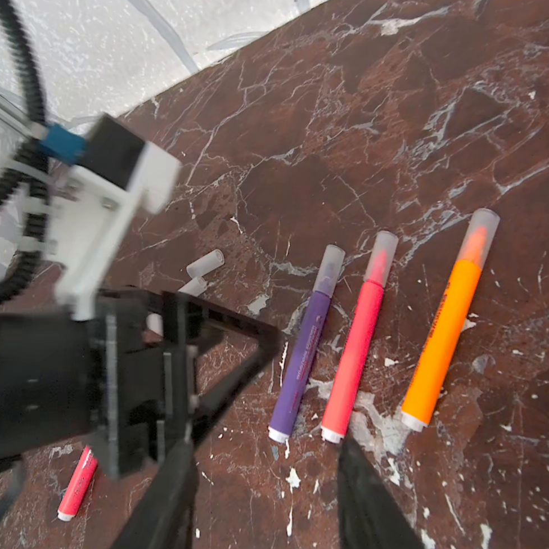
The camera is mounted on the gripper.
Measuring each object's horizontal distance from the right edge of the image, which is farther, the purple pen seen at <294, 379> or the orange pen seen at <418, 407>?
the purple pen
Starting at the purple pen seen at <294, 379> in the picture, which horizontal direction leads toward the orange pen seen at <418, 407>, left or right?
right
Which direction, right or left, do you sweep the translucent pen cap seen at <328, 275> to get it closer to the gripper, as the camera sees it?
left
